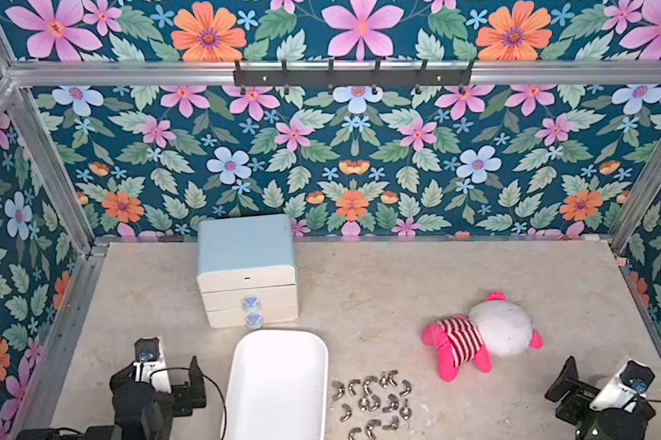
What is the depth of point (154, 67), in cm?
95.5
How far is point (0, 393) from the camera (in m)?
0.977
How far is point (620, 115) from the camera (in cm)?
103.3
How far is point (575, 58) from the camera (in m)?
0.950
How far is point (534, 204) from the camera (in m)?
1.203
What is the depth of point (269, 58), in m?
0.944
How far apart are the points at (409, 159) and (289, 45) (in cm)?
32.9
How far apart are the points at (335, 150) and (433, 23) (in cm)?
29.5
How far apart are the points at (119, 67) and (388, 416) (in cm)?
75.5
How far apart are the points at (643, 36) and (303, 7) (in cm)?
55.9
